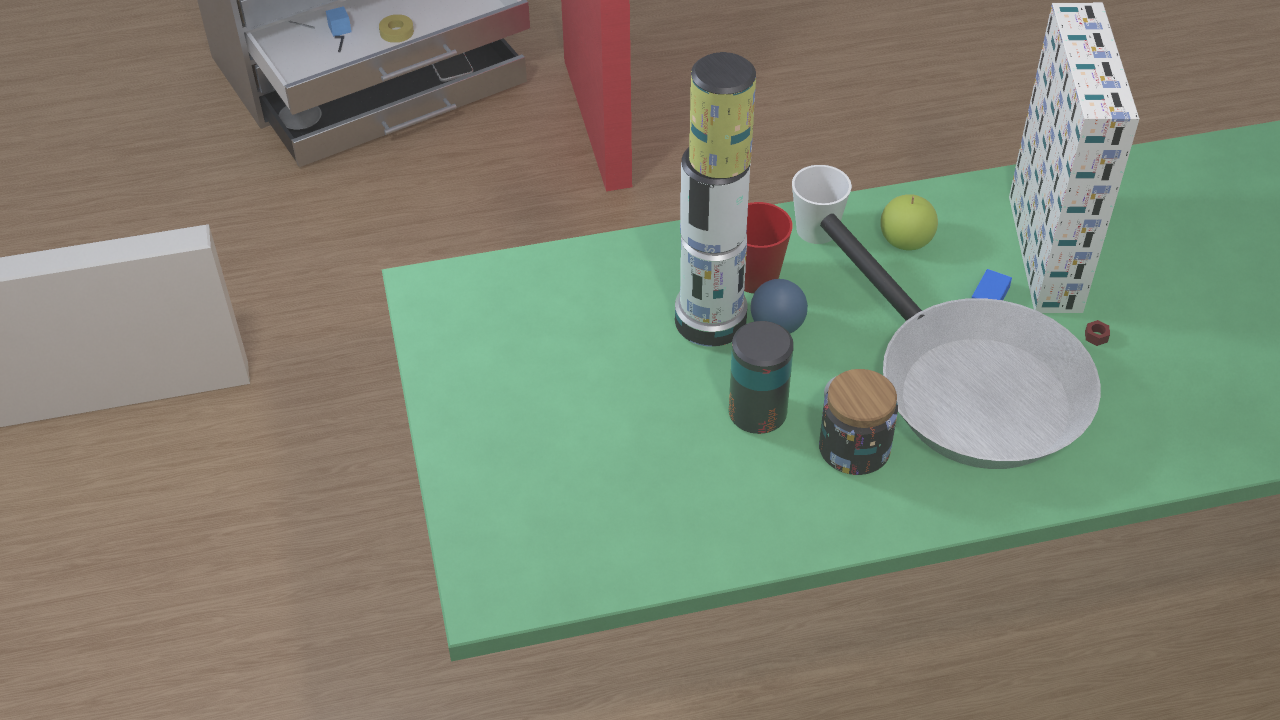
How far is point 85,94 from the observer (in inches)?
136.99

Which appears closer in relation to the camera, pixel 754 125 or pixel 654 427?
pixel 654 427

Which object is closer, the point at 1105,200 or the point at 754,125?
the point at 1105,200

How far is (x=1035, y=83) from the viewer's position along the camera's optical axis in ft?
6.293

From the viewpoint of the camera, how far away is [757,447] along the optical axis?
1797mm

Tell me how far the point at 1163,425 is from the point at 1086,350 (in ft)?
0.389

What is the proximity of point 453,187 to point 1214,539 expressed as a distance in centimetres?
159.3

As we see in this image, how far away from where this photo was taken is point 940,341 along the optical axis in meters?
1.889

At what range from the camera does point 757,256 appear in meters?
1.892

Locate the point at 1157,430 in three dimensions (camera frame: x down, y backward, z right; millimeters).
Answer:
(79, -1809, 578)

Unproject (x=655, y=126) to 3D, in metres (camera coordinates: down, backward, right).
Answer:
(-0.490, -3.397, 0.033)

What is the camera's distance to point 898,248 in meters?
1.985

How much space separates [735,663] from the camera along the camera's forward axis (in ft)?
8.344

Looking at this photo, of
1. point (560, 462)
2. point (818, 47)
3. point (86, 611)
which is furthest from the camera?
point (818, 47)

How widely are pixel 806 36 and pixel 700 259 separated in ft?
6.315

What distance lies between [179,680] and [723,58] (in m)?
1.440

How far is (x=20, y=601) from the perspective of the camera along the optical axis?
8.623 ft
